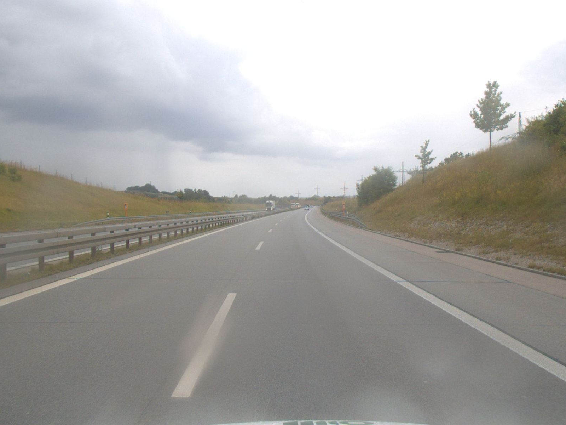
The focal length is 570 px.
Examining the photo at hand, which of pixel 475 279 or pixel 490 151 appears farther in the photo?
pixel 490 151

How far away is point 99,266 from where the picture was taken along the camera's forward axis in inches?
588

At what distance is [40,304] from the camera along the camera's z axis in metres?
9.09

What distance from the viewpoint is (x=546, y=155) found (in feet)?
104

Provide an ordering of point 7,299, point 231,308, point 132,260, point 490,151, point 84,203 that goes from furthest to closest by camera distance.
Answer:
point 84,203, point 490,151, point 132,260, point 7,299, point 231,308

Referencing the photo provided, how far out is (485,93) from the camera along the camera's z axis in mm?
50315

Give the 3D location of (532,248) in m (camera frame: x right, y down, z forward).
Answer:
(8.17, 1.11, 18.46)

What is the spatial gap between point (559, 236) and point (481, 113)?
3457 centimetres

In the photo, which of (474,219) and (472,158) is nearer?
(474,219)

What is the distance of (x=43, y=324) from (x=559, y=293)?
9.18 m

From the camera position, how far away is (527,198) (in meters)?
25.2

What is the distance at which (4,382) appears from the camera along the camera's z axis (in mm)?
5127

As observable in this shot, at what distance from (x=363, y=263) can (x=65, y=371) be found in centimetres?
1221

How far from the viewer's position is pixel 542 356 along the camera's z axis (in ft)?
20.0

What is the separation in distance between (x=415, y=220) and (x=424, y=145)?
2641 centimetres

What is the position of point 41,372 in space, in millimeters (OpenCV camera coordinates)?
(-2254, 1424, 5404)

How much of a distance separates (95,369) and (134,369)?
365 mm

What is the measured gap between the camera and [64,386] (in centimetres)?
503

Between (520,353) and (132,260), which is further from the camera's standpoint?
(132,260)

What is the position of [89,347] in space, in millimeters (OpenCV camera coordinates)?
(-2111, 1408, 6297)

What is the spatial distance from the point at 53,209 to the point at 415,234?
43.1m

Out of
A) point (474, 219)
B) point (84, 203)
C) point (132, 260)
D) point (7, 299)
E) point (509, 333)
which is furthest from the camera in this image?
point (84, 203)

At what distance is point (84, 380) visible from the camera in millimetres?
5160
